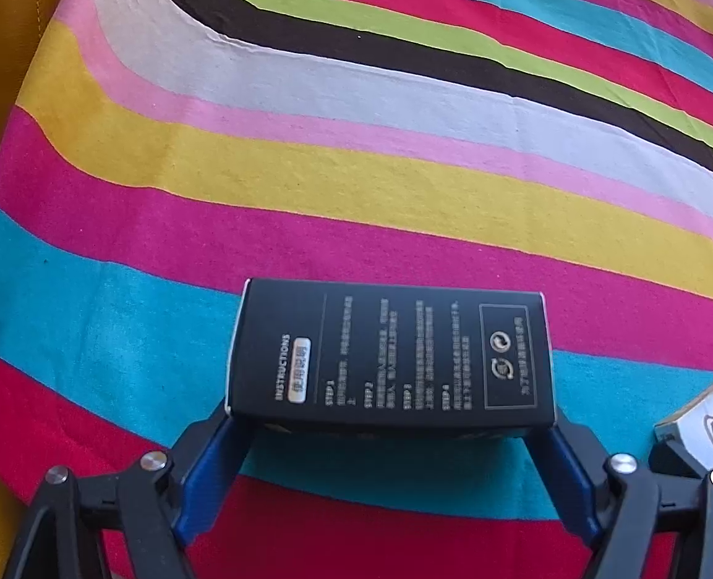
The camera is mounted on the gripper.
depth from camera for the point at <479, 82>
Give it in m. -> Looks like 0.214 m.
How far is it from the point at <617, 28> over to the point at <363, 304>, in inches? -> I'd say 16.1 in.
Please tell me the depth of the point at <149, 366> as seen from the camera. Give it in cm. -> Maybe 12.9 cm.
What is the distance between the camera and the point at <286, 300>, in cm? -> Roughly 9.8 cm from the viewpoint.
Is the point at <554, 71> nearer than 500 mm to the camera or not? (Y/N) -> Y
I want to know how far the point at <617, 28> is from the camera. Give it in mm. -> Looks like 253 mm.
